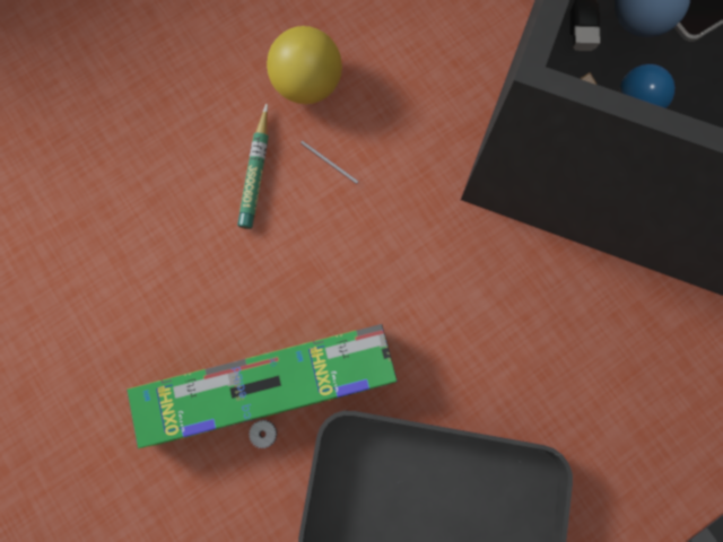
Please tell me the depth of the ball near column 304, row 64 as seen from the camera. Use millimeters.
Answer: 554
What distance separates the box near column 260, row 386 from the camera? Use millimeters.
Answer: 526
Under 200 millimeters from the camera, the spot at column 501, row 498? Yes or no?
Answer: No
Estimate the camera's range to the marker near column 254, row 174. Use millimeters.
Answer: 585
Could you estimate how far the plug near column 585, row 25 is from the camera? Use millimeters.
Answer: 601
Estimate the distance from the camera to the spot at column 334, row 64. Use millimeters.
Answer: 567
Quick one: depth of the spot at column 246, row 370? Use millimeters.
Answer: 528
I need to know which is nearer the camera, the spot at column 477, row 127 or the spot at column 528, row 445.
Answer: spot at column 528, row 445
